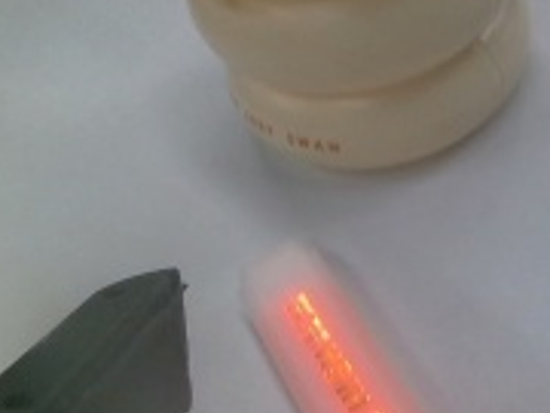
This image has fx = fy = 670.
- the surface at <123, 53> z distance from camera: 309 mm
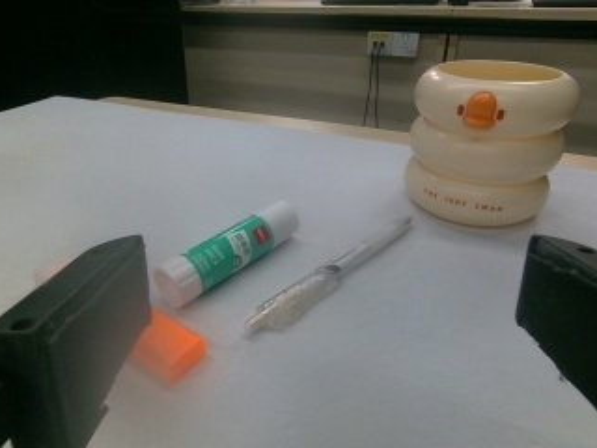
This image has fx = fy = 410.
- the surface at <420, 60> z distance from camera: 1382 mm
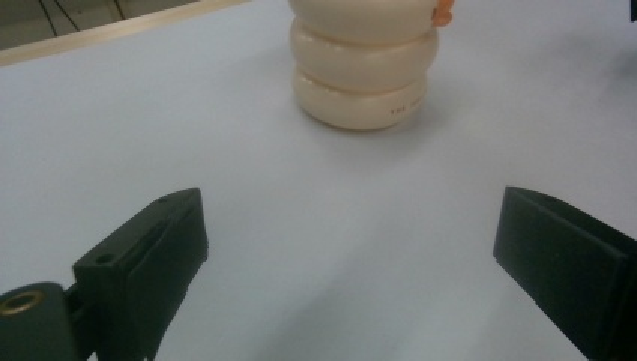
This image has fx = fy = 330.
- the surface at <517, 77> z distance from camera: 291 mm
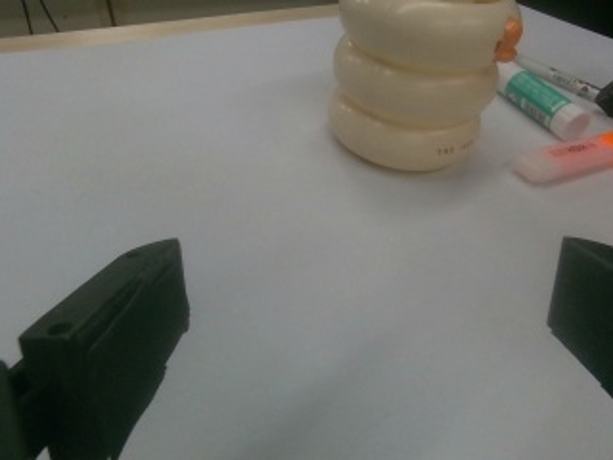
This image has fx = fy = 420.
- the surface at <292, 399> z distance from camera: 155 mm
